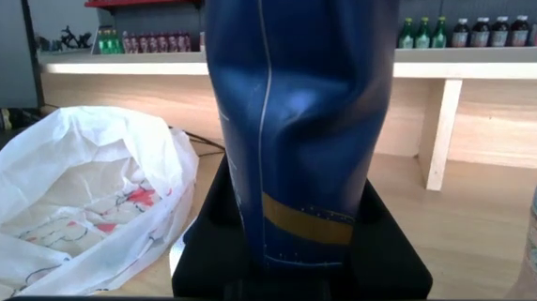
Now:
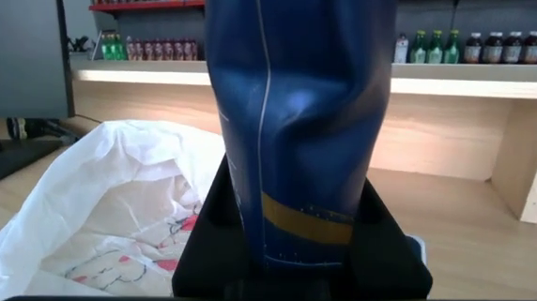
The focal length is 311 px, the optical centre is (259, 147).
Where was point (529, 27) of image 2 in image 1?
[517, 12]
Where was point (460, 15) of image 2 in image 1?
[448, 1]
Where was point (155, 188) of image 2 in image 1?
[111, 167]
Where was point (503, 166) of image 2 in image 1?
[424, 142]
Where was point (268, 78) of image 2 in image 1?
on the gripper
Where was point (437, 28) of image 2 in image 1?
[425, 15]
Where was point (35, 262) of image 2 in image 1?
out of view
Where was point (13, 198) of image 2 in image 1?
out of view
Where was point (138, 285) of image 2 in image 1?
[77, 244]
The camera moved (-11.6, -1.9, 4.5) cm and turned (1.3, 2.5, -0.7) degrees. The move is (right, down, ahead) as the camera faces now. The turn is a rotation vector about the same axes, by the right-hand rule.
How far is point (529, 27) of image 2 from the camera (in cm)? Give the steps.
In image 1: (517, 12)
Lens distortion: small
With the camera's turn undone = (517, 12) rotated by (-1.3, -2.5, 0.7) degrees = (494, 28)
Disparity in x = 494 − 529 = -35 px
Pixels from centre = 494 − 259 = 235 px
Depth = (focal length × move right − pixels from centre × move ahead) ÷ disparity = (311 × (-11.6) − 235 × 4.5) ÷ (-35) = (-3607.6 − 1057.5) ÷ (-35) = -4665.1 ÷ (-35) = 133.3 cm
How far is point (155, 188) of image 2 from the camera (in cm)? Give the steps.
In image 1: (111, 167)
Lens distortion: small
With the camera's turn undone = (111, 167) rotated by (-1.3, -2.5, 0.7) degrees = (93, 173)
Disparity in x = 93 − 155 = -62 px
Pixels from centre = 93 − 259 = -166 px
Depth = (focal length × move right − pixels from centre × move ahead) ÷ disparity = (311 × (-11.6) − (-166) × 4.5) ÷ (-62) = (-3607.6 − (-747)) ÷ (-62) = -2860.6 ÷ (-62) = 46.1 cm
